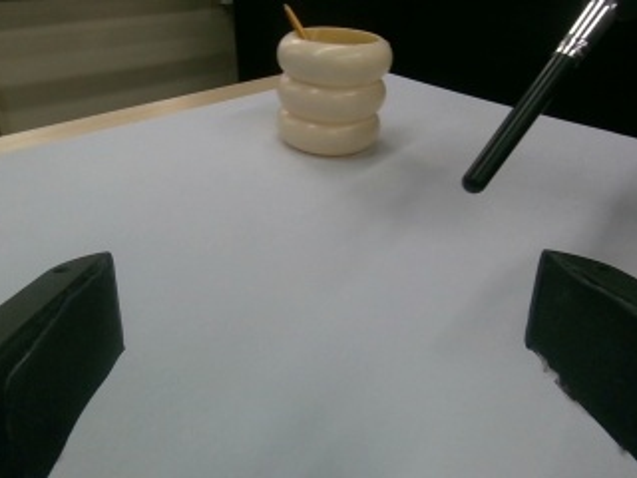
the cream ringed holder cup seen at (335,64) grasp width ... 98 millimeters
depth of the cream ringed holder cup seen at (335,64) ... 358 millimeters
